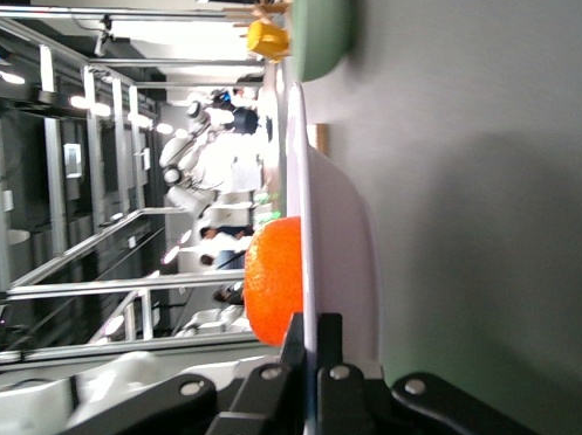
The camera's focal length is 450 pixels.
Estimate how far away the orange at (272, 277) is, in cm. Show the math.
Physical span ≈ 5.9 cm
Edge pixels: (272, 220), (272, 345)
Apparent span = 345 - 220 = 125 px
Distance = focal length · physical span / apparent span = 450 · 5.9 / 125 = 21.2 cm
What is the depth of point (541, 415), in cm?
17.3
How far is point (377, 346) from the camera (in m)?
0.175
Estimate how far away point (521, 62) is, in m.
0.180
